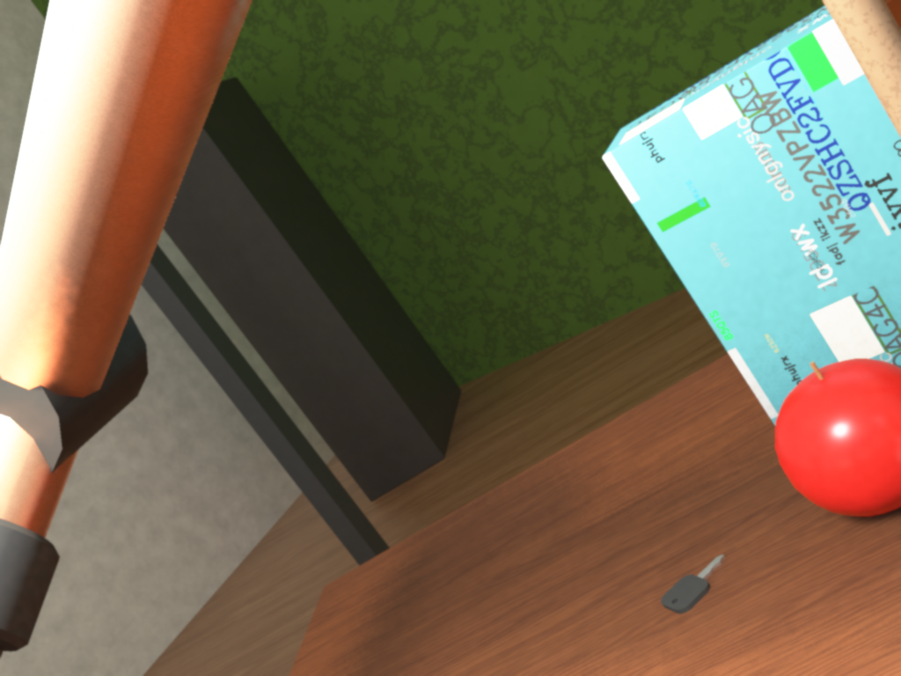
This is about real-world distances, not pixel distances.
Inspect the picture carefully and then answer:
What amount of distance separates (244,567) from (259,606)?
0.467m

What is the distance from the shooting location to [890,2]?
188.1 centimetres

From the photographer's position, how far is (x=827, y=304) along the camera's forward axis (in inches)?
25.17

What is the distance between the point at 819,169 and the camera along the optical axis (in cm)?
60.5

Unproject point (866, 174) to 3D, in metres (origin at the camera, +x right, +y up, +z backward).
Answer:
(0.235, 0.092, -0.598)

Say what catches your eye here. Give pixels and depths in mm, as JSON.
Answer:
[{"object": "key", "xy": [690, 589], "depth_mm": 600}]

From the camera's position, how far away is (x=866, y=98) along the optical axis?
580mm

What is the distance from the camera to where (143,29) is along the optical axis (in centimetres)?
28.3

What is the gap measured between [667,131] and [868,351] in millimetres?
182

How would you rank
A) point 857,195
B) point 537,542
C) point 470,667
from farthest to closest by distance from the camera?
point 537,542, point 470,667, point 857,195

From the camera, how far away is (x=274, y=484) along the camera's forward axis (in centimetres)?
400.0

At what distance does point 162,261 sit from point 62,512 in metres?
2.172

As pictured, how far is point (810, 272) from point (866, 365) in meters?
0.104

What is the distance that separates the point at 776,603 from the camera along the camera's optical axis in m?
0.547

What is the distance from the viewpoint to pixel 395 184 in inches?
144.37

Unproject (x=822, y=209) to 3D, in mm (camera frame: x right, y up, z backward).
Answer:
(216, 75, -615)

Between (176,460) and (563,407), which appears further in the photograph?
(176,460)
